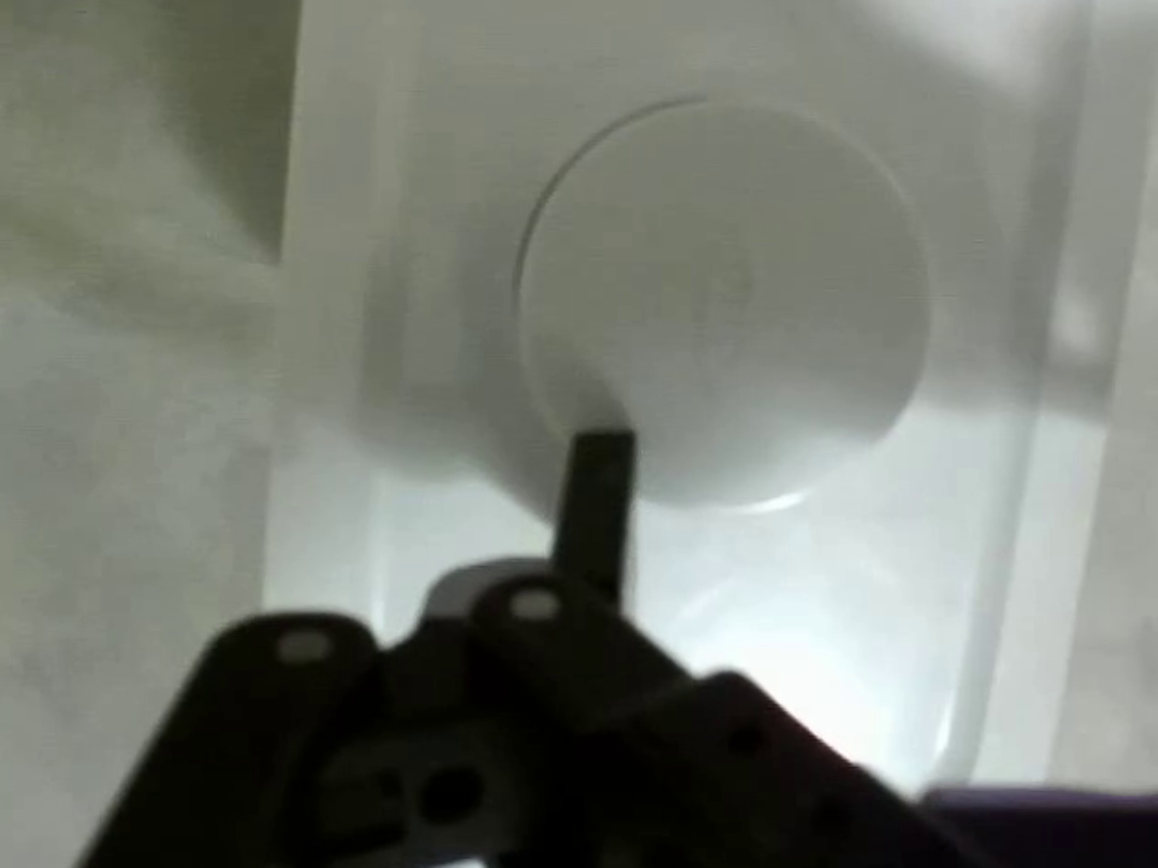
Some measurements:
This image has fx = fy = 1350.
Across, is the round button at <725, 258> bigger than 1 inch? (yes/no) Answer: Yes.
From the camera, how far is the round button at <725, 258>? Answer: 0.177 metres.
